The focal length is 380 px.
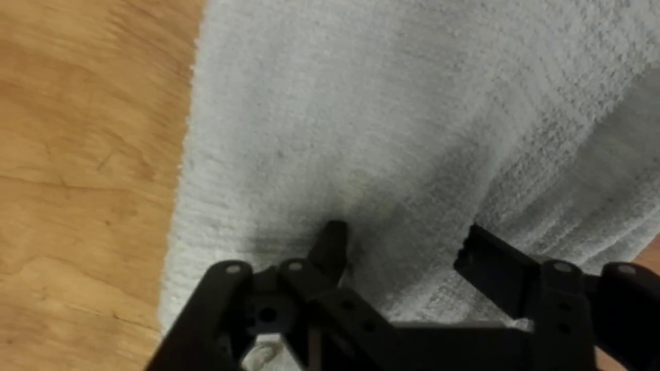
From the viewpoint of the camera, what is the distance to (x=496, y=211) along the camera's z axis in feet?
0.504

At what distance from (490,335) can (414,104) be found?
0.081 metres

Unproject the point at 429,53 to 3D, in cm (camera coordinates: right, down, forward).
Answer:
(3.4, -4.7, 13.3)

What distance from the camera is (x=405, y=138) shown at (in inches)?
5.58

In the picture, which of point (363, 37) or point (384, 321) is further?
point (363, 37)

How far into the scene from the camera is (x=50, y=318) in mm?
191

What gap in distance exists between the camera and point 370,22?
5.17 inches

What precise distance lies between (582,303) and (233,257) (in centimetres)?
12.4

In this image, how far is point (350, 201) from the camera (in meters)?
0.153

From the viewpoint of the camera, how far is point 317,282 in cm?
11.1

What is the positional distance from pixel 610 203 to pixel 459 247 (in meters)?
0.061

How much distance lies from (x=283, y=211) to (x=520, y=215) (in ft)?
0.317

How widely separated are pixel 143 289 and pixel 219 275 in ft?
0.315

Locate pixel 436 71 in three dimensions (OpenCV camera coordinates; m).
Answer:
(0.037, -0.041, 0.134)

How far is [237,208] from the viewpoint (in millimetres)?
153

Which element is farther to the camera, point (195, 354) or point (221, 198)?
point (221, 198)

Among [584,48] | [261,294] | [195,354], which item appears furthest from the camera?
[584,48]

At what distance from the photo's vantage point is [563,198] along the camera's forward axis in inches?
5.95

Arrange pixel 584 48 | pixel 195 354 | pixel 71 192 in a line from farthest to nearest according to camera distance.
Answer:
pixel 71 192, pixel 584 48, pixel 195 354

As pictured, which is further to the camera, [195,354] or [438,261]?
[438,261]

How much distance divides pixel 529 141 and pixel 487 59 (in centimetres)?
3.6

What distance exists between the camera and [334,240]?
14.1 centimetres

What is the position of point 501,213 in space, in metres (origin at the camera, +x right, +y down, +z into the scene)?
(0.069, 0.011, 0.154)
